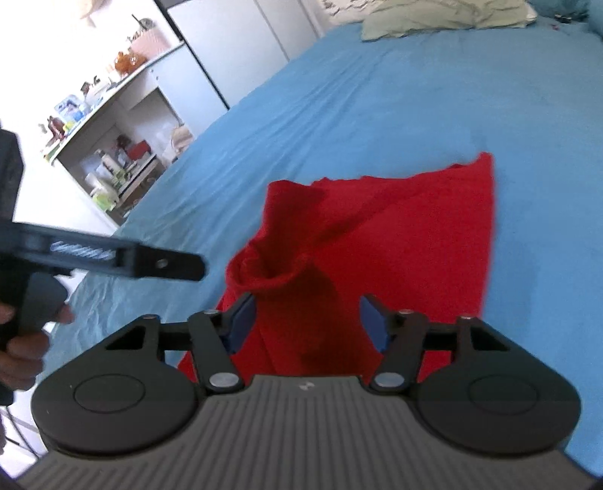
Prompt: What is the depth value of the point at (219, 48)? Measure in centimeters. Answer in JSON.
Response: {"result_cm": 91.1}

Prompt: When you look at this picture and think about how far things are from the camera, which would you say is nearer, the point at (330, 363) or the wardrobe near (225, 49)? Answer in JSON.
Response: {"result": "point at (330, 363)"}

Prompt: what is distance of the point at (334, 272) to the camera
Measure in centimeters. Answer in JSON.
Response: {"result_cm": 20.5}

Prompt: Is it the case that the point at (94, 144) lies farther from the camera than the point at (497, 93)? Answer in JSON.
Response: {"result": true}

Prompt: Which is further into the scene, the point at (259, 44) or the point at (93, 323)? Answer in JSON.
Response: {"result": "point at (259, 44)"}

Prompt: How far apart are the wardrobe near (225, 49) and the point at (94, 144) in real space, point to point? Measure in centimeters. Answer in JSON.
Response: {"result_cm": 68.9}

